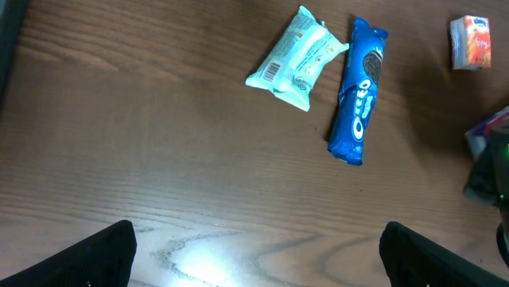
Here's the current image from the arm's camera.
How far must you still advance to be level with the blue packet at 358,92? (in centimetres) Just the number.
25.9

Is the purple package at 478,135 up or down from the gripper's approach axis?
down

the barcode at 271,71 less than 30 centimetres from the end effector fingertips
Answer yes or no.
Yes

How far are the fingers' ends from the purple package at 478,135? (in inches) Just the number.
17.6

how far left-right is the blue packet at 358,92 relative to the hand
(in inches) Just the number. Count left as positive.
-5.2

